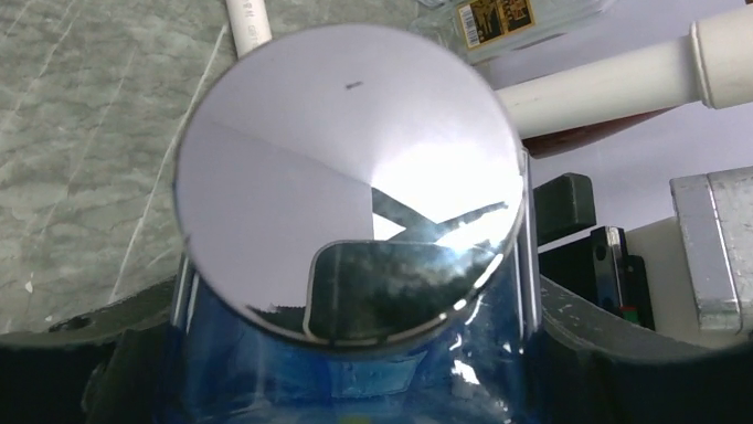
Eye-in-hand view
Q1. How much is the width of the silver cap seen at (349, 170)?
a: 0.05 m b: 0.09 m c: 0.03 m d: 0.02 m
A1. a: 0.05 m

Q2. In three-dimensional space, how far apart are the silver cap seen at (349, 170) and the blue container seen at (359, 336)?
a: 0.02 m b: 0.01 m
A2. a: 0.02 m

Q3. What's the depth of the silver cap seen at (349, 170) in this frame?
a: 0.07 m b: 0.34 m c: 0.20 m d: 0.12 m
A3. a: 0.07 m

